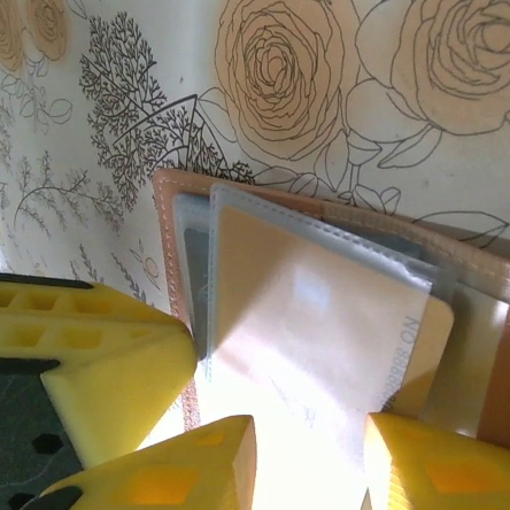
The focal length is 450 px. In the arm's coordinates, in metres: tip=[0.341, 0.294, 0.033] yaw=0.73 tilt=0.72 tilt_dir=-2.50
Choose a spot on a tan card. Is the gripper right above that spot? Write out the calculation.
Tan card: pixel (316, 334)
Where the gripper would land: (335, 415)
Gap right in the picture ≈ -0.005 m
Gap up in the picture ≈ 0.019 m
Picture right, in the arm's axes = (cos(yaw), sin(yaw)) = (cos(0.73), sin(0.73)) = (0.745, 0.667)
Picture up, in the arm's axes = (-sin(yaw), cos(yaw)) = (-0.667, 0.745)
Move = gap right · picture right + gap up · picture up = -0.005 · (0.745, 0.667) + 0.019 · (-0.667, 0.745) = (-0.016, 0.011) m
Goal = tip + move = (0.341, 0.294) + (-0.016, 0.011) = (0.325, 0.305) m
Length of the move = √((-0.016)² + 0.011²) = 0.019 m
Lined up (within 0.02 m)? 0.019 < 0.02, so yes
